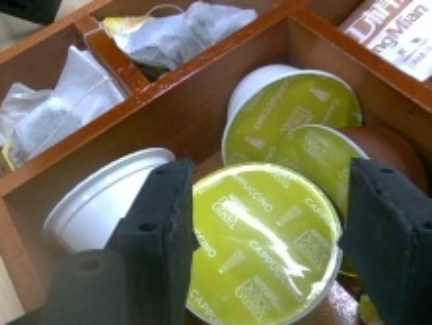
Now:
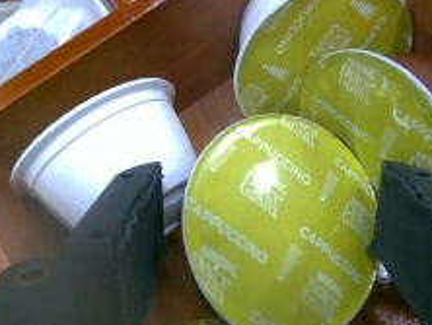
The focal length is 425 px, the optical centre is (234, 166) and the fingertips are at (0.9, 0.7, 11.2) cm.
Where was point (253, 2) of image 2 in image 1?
[237, 91]
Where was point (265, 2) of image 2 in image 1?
[245, 90]
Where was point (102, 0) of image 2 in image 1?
[119, 90]
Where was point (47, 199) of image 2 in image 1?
[71, 244]
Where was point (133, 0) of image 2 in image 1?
[144, 90]
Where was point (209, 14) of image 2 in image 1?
[202, 100]
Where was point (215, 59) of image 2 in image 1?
[207, 134]
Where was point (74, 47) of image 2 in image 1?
[98, 125]
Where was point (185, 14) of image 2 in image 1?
[184, 100]
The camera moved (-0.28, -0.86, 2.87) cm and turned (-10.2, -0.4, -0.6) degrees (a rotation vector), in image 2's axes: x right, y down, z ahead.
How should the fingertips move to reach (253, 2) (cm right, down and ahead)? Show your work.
Same point in image 1: (237, 91)
Lens distortion: small, but the parallax is too slight for a reliable depth
Depth ≈ 12.7 cm
Right of the camera = (x - centre x) × depth / focal length = (253 - 234) × 12.7 / 425 = 0.6 cm
Down from the camera = (y - centre y) × depth / focal length = (2 - 166) × 12.7 / 425 = -4.9 cm
From the fingertips = (right, down, depth) - fingertips = (0.6, -4.9, 12.7) - (0.9, 0.7, 11.2) = (-0.3, -5.6, 1.5) cm
Between the fingers? no
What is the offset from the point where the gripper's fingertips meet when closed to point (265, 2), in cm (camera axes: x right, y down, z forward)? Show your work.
Same point in image 1: (245, 90)
Lens distortion: small
Without the rotation = (245, 90) rotated by (10.2, 0.4, 0.6) degrees = (250, 9)
Parallax in x = 250 - 265 = -15 px
Pixels from centre = 250 - 234 = 16 px
Depth = (focal length × move right - pixels from centre × move ahead) / parallax = (425 × (-0.28) - 16 × 2.87) / (-15) = (-119 - 45.92) / (-15) = -164.92 / (-15) = 11.0 cm
Right of the camera = (x - centre x) × depth / focal length = (265 - 234) × 11.0 / 425 = 0.8 cm
Down from the camera = (y - centre y) × depth / focal length = (2 - 166) × 11.0 / 425 = -4.2 cm
From the fingertips = (right, down, depth) - fingertips = (0.8, -4.2, 11.0) - (0.9, 0.7, 11.2) = (-0.1, -4.9, -0.2) cm
Between the fingers? no
